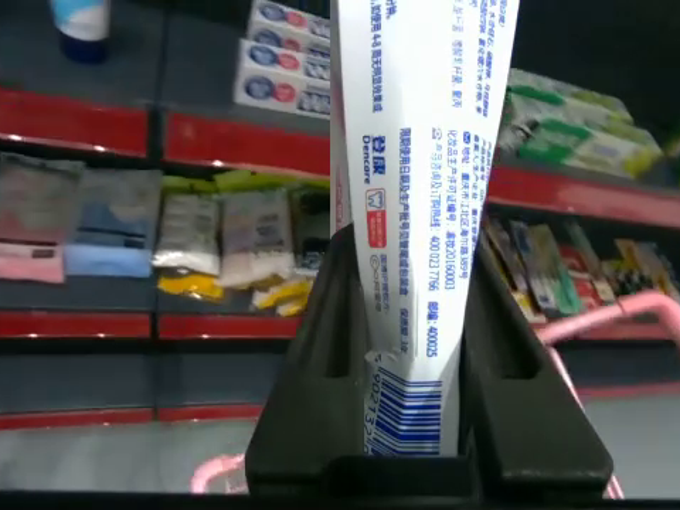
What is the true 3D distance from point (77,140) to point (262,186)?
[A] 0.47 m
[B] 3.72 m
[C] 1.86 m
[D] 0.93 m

[A]

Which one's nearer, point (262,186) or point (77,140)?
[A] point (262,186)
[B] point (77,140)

[B]

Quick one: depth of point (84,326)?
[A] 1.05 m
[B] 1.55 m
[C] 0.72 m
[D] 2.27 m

[C]

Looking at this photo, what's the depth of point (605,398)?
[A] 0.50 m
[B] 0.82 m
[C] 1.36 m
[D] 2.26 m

[C]

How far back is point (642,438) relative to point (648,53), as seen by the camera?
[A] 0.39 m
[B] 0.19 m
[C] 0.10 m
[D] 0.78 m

[D]

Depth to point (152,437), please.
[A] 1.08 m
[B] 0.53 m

[A]

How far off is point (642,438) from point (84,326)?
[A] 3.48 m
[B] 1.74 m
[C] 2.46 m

[B]

